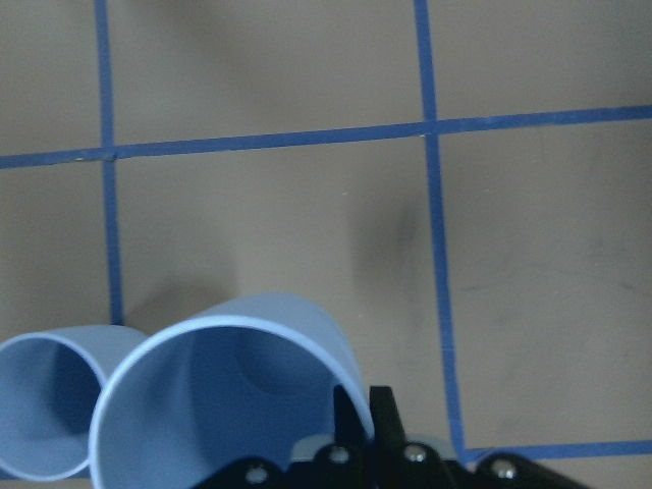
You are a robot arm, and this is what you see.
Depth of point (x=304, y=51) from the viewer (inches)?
Close to 13.8 in.
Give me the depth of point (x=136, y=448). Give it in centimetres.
Maybe 14.8 cm.
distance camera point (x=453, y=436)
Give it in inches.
It's about 13.3 in away.
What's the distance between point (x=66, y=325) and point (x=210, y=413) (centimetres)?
I get 22.0 cm.
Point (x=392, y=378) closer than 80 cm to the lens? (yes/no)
Yes
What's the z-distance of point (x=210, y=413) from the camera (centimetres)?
Its depth is about 19.6 cm.
